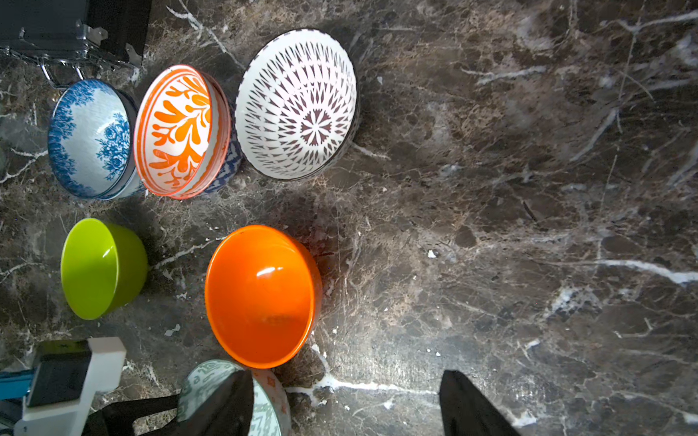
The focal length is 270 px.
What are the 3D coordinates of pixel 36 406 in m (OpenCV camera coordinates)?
(-0.200, 0.112, 0.162)

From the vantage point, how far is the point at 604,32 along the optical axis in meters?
0.205

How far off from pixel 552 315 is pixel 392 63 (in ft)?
0.777

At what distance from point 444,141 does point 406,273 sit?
112 millimetres

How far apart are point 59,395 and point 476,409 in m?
0.253

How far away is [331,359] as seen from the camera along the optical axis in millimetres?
259

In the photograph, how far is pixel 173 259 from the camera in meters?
0.336

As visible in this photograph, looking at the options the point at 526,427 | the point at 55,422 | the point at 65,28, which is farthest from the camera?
the point at 65,28

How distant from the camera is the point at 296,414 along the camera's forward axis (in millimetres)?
267

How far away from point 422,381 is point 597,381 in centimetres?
12.2

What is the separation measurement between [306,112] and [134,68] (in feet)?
0.987

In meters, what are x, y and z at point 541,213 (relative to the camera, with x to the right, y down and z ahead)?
(0.148, -0.003, 0.211)

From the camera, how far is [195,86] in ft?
0.868

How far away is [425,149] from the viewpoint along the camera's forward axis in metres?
0.241

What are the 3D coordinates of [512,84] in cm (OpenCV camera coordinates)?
(13.0, -9.9, 22.2)

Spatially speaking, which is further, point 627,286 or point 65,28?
point 65,28

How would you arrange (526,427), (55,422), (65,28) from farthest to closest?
(65,28) > (526,427) > (55,422)

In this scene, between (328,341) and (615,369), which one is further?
(328,341)

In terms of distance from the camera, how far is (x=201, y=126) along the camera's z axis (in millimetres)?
294

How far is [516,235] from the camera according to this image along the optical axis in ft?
0.706

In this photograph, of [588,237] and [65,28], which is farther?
[65,28]

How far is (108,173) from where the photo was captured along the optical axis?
0.326 metres

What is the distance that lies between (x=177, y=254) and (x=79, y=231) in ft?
0.400
